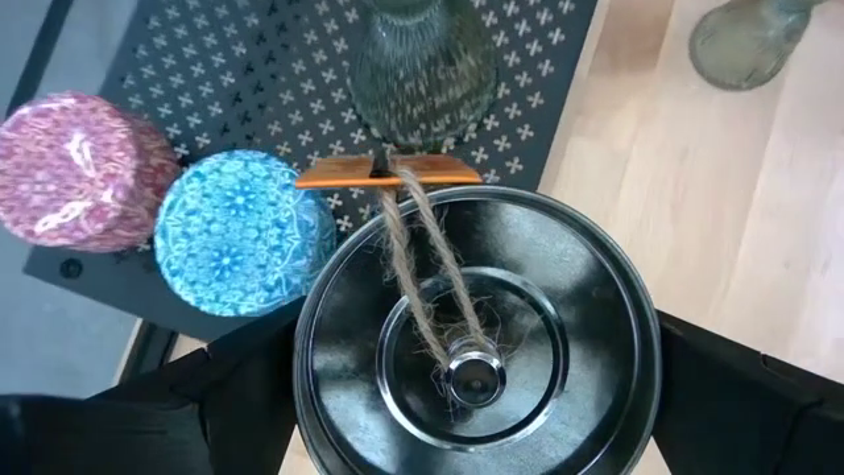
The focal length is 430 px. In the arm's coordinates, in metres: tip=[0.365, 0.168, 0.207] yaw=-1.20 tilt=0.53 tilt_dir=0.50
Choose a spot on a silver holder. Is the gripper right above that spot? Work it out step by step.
Silver holder: pixel (474, 356)
Spot straight below the gripper: (465, 316)
Gap right in the picture ~ 0.002 m
Gap up in the picture ~ -0.007 m
Picture right, in the arm's axes = (cos(yaw), sin(yaw)) = (cos(-1.20), sin(-1.20)) = (0.362, -0.932)
Picture up, in the arm's axes = (-sin(yaw), cos(yaw)) = (0.932, 0.362)
Move = gap right * picture right + gap up * picture up = 0.002 * (0.362, -0.932) + (-0.007) * (0.932, 0.362) = (-0.006, -0.004) m
Goal = tip + move = (0.365, 0.168) + (-0.006, -0.004) = (0.359, 0.164) m
Length of the move = sqrt((-0.006)**2 + (-0.004)**2) = 0.007 m
Lined up (within 0.02 m)? 0.007 < 0.02, so yes
